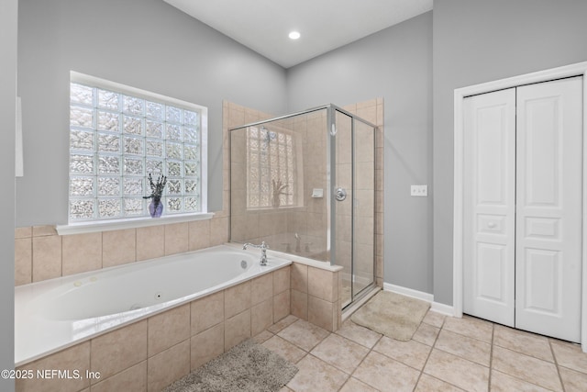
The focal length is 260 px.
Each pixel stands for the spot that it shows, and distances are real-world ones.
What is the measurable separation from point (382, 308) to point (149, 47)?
10.3 feet

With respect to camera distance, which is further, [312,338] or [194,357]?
[312,338]

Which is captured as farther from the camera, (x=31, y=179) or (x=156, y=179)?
(x=156, y=179)

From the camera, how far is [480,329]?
6.75 ft

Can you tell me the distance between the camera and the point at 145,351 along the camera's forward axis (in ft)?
4.45

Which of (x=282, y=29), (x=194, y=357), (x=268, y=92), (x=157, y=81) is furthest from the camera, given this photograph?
(x=268, y=92)

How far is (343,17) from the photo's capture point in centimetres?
262

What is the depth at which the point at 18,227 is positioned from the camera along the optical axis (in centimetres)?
166

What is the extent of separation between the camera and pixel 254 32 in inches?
112

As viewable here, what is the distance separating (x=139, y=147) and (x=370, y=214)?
92.1 inches

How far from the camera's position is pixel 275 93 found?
3512mm

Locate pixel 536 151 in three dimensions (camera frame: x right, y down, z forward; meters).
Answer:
(1.81, -0.33, 1.93)

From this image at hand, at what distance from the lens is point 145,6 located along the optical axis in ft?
7.34

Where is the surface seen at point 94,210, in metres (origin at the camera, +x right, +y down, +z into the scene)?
(-1.61, 0.12, 2.09)

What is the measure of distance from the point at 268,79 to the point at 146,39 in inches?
59.1

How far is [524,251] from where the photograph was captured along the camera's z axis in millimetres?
2000

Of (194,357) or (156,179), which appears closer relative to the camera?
(194,357)

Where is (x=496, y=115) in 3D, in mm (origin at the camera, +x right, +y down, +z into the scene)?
(1635, -650, 2080)

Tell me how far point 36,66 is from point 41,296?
148 cm

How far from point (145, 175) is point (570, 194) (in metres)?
3.35

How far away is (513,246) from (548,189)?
0.49 meters

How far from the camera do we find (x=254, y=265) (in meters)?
2.19

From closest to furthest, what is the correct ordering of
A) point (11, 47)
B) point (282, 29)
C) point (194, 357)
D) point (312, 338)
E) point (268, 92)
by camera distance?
point (11, 47)
point (194, 357)
point (312, 338)
point (282, 29)
point (268, 92)
